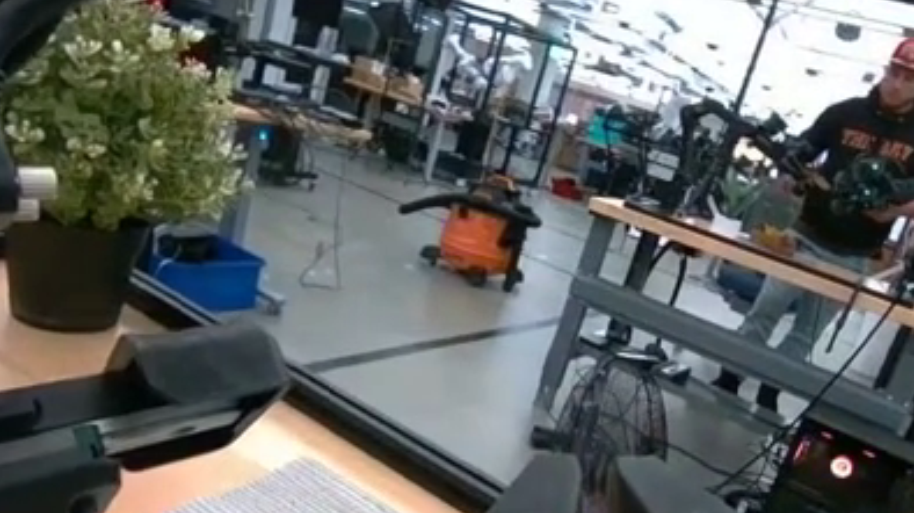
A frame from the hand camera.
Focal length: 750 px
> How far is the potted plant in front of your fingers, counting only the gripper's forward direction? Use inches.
13.9 inches
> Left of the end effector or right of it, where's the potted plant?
left
